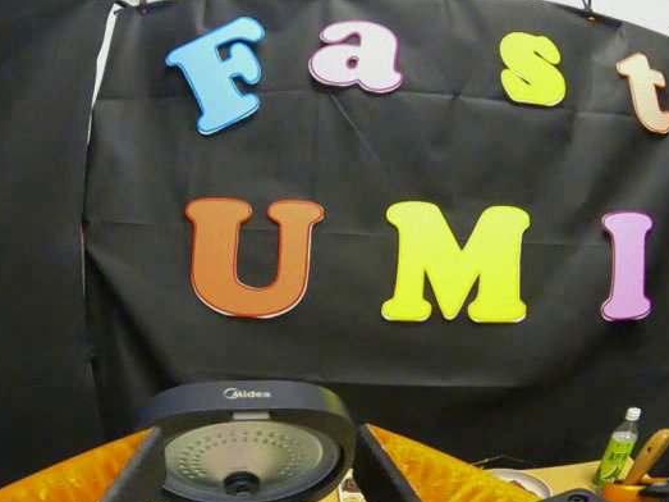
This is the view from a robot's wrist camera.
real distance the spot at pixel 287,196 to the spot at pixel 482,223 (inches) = 17.4
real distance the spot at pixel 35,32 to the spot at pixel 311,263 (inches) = 36.3
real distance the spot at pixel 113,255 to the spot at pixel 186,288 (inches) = 8.4
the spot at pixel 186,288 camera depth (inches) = 34.6
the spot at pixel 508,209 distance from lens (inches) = 34.1
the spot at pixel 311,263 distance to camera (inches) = 34.6
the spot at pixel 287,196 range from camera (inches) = 34.9
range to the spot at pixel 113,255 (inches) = 34.6
